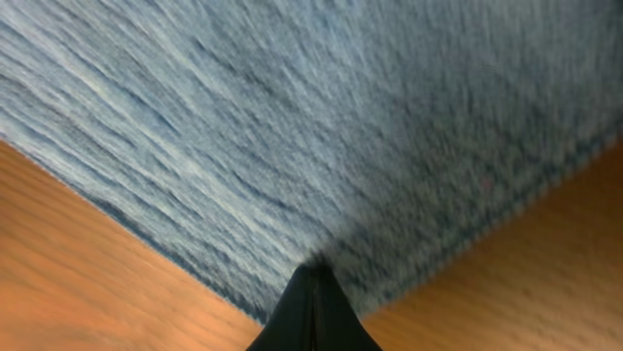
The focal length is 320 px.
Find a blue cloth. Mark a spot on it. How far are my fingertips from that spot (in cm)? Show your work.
Where the fingertips would meet: pixel (307, 290), depth ≈ 9.5 cm
Blue cloth: pixel (288, 132), depth ≈ 7.9 cm
Forward = object depth - fingertip depth = 7.9 - 9.5 = -1.6 cm
Right of the fingertips ≈ -0.5 cm
Down from the fingertips ≈ -4.5 cm
Total distance = sqrt(forward^2 + right^2 + down^2) = sqrt((-1.6)^2 + (-0.5)^2 + (-4.5)^2) = 4.8 cm
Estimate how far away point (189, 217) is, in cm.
9.7
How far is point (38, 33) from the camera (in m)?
0.08
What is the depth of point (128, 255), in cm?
11.1
